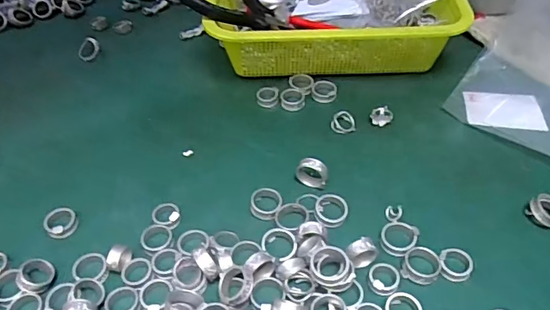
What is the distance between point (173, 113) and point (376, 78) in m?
0.222

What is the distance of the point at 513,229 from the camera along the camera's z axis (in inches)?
15.29

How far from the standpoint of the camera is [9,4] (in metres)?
0.606

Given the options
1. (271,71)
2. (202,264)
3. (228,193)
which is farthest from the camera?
(271,71)

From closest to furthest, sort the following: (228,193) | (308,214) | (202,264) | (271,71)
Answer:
(202,264), (308,214), (228,193), (271,71)

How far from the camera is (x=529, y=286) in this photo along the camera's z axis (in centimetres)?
35.5

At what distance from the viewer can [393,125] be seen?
1.546 ft

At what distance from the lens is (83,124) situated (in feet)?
1.599

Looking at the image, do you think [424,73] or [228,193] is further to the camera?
[424,73]

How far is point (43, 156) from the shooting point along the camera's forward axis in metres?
0.457

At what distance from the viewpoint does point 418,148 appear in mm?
449

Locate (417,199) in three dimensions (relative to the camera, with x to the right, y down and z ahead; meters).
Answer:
(0.120, 0.038, 0.406)

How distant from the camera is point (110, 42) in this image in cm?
57.1

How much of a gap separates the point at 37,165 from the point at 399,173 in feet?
1.097

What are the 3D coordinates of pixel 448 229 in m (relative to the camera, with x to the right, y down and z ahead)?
(0.141, 0.060, 0.388)

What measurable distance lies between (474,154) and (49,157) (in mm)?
400

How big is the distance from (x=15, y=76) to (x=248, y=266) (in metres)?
0.365

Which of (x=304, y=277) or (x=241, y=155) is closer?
(x=304, y=277)

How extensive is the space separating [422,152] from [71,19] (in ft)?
1.511

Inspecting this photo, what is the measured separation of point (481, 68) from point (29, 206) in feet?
1.393

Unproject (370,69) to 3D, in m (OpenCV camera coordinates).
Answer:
(0.102, -0.091, 0.511)

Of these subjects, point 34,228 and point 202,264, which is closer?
point 202,264

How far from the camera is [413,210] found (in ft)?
1.299
